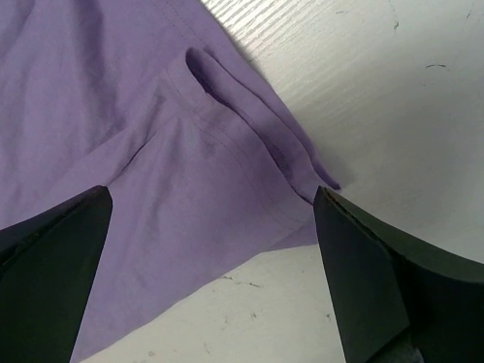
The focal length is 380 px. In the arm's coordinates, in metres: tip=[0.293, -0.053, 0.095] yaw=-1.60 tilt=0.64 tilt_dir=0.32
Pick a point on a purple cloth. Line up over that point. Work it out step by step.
Purple cloth: pixel (78, 72)
Going straight down, the gripper lands at: (250, 144)
Offset right in the picture: about -0.110 m
Offset up in the picture: about 0.039 m
Picture right, in the arm's axes = (cos(yaw), sin(yaw)) = (cos(-1.60), sin(-1.60)) = (-0.029, -1.000)
Picture up, in the arm's axes = (-sin(yaw), cos(yaw)) = (1.000, -0.029)
Move = offset right * picture right + offset up * picture up = -0.110 * (-0.029, -1.000) + 0.039 * (1.000, -0.029) = (0.042, 0.109) m
Goal = tip + move = (0.293, -0.053) + (0.042, 0.109) = (0.335, 0.056) m
Distance to move = sqrt(0.042^2 + 0.109^2) = 0.117 m
Lined up to begin with (within 0.02 m)? 0.117 >= 0.02, so no
